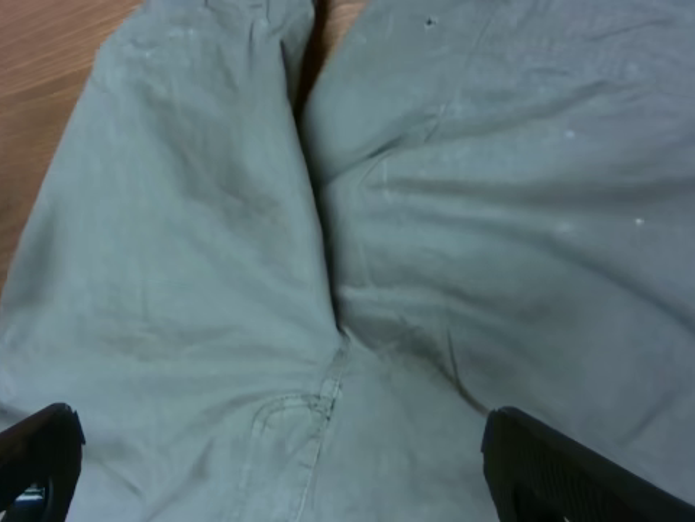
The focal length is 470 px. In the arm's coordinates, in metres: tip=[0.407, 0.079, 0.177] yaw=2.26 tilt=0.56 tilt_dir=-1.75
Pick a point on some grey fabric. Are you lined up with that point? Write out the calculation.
Grey fabric: pixel (290, 296)
Going straight down, the gripper lands at: (405, 316)
Offset right in the image ≈ -0.071 m
Offset up in the image ≈ 0.008 m
Image right, in the arm's axes = (cos(yaw), sin(yaw)) = (cos(2.26), sin(2.26)) = (-0.636, 0.772)
Image up, in the arm's axes = (-sin(yaw), cos(yaw)) = (-0.772, -0.636)
Move = offset right × image right + offset up × image up = -0.071 × (-0.636, 0.772) + 0.008 × (-0.772, -0.636) = (0.039, -0.060) m
Goal = tip + move = (0.407, 0.079) + (0.039, -0.060) = (0.446, 0.019) m
Distance to move = √(0.039² + (-0.060)²) = 0.072 m
Lined up (within 0.02 m)? 0.072 ≥ 0.02, so no
